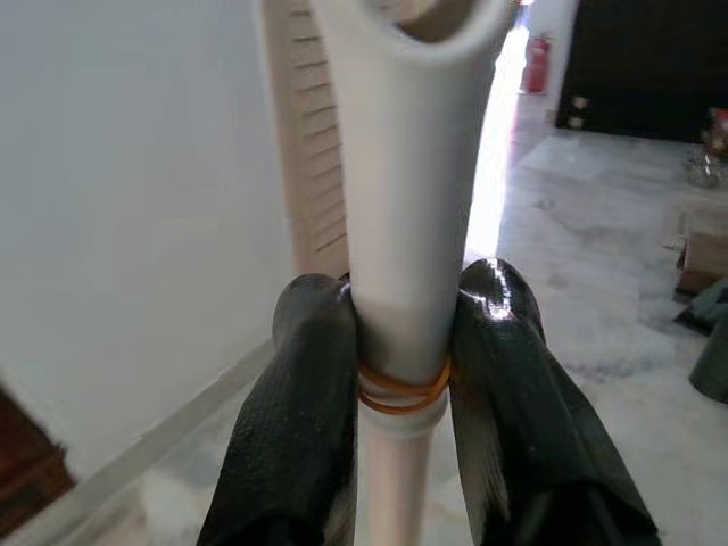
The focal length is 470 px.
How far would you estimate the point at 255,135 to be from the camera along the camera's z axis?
0.925 meters

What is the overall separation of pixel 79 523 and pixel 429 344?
1047 mm

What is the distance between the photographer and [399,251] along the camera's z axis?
0.238ft

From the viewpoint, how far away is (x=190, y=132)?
2.679ft

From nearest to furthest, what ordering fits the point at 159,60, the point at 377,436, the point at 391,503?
1. the point at 377,436
2. the point at 391,503
3. the point at 159,60

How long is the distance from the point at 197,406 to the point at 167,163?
531 millimetres

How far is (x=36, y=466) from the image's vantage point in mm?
783

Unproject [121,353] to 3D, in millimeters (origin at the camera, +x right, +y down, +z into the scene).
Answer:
(-446, 147, 829)

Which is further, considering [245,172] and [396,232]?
[245,172]

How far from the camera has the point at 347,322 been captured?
79 mm

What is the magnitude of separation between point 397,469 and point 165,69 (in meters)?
0.828

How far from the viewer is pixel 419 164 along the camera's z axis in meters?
0.064

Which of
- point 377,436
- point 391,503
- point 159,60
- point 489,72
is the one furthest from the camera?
point 159,60

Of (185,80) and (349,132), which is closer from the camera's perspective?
(349,132)

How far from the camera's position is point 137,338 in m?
0.844

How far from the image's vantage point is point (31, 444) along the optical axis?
77.1 centimetres

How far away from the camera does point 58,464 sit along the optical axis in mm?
804

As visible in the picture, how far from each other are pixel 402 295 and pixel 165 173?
32.51 inches

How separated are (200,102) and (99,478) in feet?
2.361

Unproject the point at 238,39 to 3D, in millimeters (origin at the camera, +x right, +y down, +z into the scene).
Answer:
(-239, -424, 842)

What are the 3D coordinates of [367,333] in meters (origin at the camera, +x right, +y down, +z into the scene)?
(0.000, 0.012, 0.086)

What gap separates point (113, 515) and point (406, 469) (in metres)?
0.987
